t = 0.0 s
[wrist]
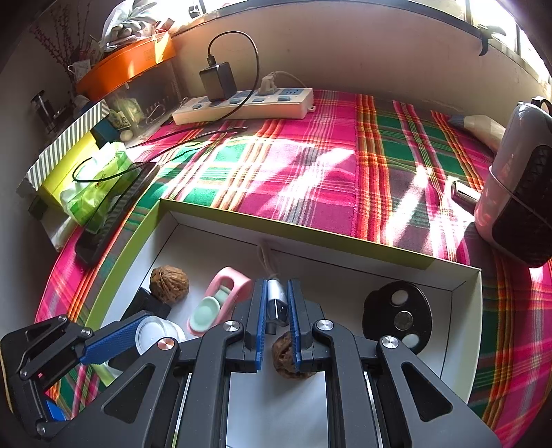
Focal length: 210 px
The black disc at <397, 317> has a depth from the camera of 9.2 centimetres.
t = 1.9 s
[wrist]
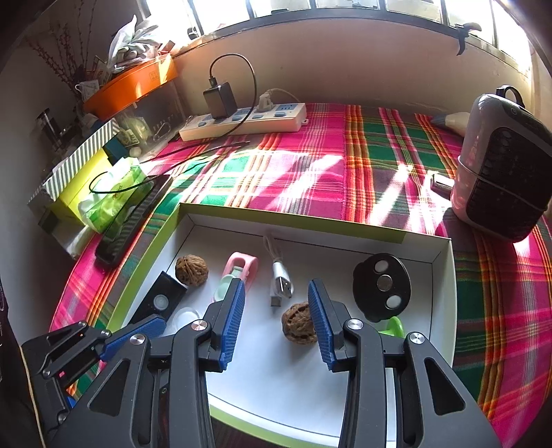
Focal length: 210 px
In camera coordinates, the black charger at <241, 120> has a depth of 32.8 centimetres.
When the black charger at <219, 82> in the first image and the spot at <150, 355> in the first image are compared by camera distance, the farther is the black charger at <219, 82> in the first image.
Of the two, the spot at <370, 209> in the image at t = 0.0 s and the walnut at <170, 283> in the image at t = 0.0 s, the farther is the spot at <370, 209> in the image at t = 0.0 s.
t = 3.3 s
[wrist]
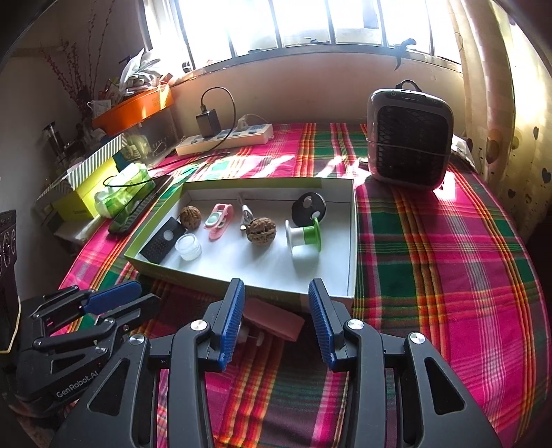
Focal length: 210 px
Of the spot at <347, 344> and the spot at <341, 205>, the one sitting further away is the spot at <341, 205>.
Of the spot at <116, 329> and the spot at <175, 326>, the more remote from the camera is the spot at <175, 326>.
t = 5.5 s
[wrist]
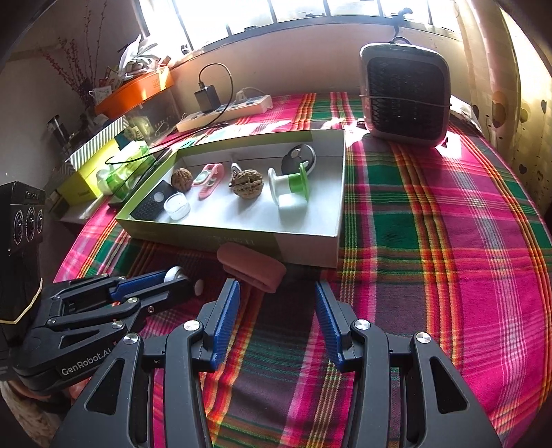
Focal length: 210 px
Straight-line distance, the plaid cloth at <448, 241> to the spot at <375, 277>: 7.5 centimetres.
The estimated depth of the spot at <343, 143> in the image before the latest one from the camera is 38.3 centimetres.
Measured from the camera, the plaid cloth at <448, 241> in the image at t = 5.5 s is 12.7 centimetres away.
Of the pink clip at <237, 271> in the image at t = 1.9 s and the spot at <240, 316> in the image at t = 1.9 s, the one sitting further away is the pink clip at <237, 271> in the image at t = 1.9 s.
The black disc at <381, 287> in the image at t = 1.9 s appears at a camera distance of 11.8 centimetres.
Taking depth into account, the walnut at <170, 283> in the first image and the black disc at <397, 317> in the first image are 13.6 centimetres apart.
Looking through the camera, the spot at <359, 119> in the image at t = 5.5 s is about 29.8 centimetres away.
